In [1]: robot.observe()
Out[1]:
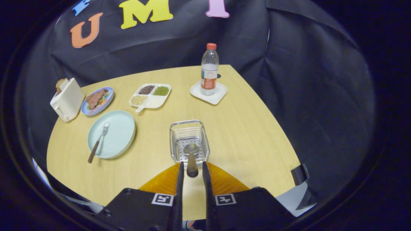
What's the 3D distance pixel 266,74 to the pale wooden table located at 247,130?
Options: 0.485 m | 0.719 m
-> 0.719 m
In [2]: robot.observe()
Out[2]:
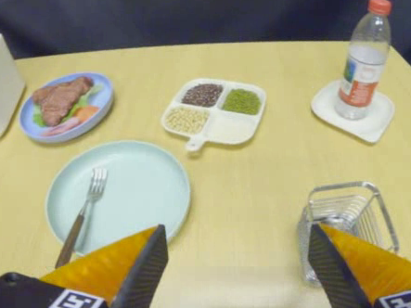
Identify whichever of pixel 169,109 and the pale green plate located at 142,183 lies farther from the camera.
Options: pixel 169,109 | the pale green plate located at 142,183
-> pixel 169,109
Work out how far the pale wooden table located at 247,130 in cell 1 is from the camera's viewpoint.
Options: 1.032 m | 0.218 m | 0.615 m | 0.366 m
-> 0.366 m
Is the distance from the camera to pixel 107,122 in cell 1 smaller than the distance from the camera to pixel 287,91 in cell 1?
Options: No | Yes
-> Yes
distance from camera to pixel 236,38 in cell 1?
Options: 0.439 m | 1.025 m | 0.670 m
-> 0.670 m
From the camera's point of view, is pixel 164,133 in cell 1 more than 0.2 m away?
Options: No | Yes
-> Yes
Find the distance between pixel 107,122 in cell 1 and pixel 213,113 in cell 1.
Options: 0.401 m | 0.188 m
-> 0.401 m
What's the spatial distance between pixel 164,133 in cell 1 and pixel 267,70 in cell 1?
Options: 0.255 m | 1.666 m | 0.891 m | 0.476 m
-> 0.891 m
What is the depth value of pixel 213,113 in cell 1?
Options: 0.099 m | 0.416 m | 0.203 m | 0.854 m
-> 0.416 m
